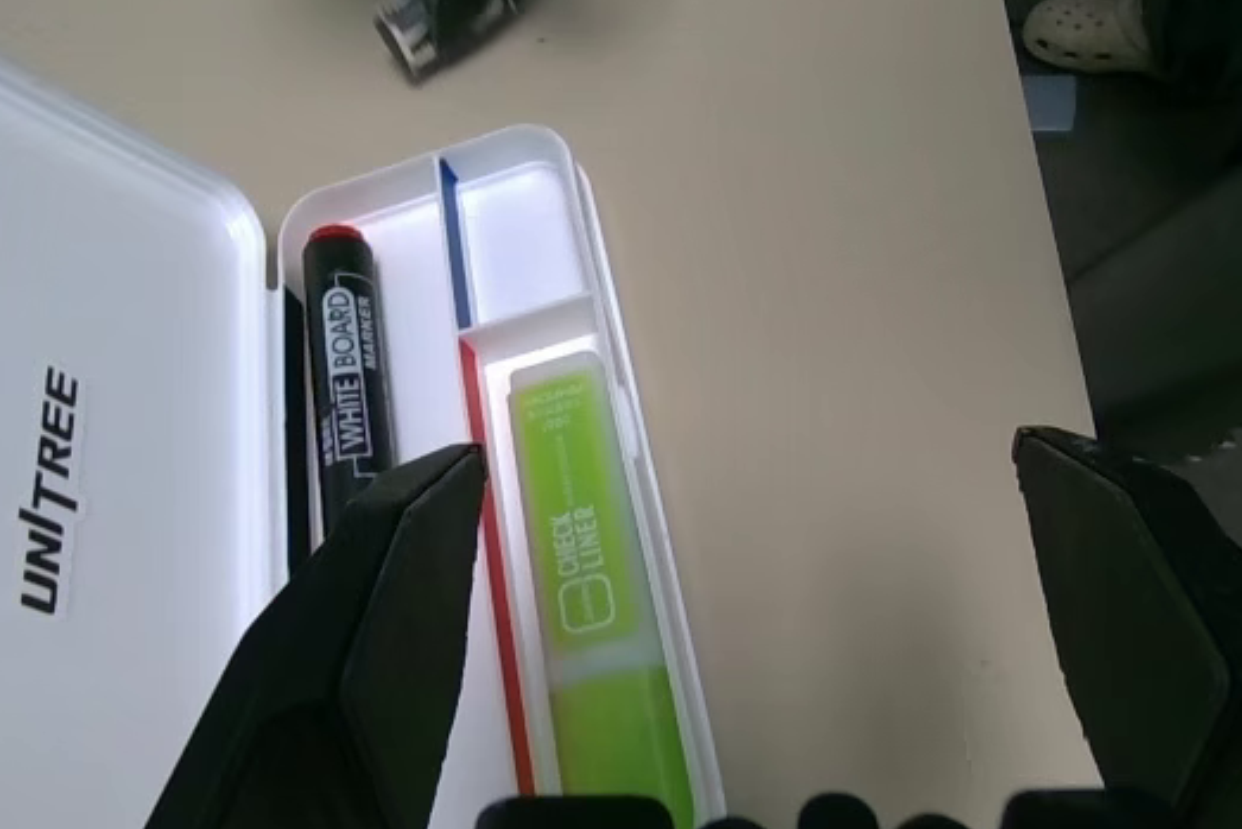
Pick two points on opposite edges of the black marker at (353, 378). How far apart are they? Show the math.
True size: about 1.8 cm
Edges: (312, 382), (386, 376)
Size in pixels = sqrt((386 - 312)^2 + (382 - 376)^2) = 74 px
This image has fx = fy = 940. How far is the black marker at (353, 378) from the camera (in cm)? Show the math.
Distance = focal length * true size / size in pixels = 940 * 1.8 / 74 = 22.9 cm
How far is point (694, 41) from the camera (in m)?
0.28
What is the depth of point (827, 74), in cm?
26.8
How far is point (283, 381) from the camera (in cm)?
23.8
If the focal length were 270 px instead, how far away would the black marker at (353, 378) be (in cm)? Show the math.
Distance = focal length * true size / size in pixels = 270 * 1.8 / 74 = 6.6 cm
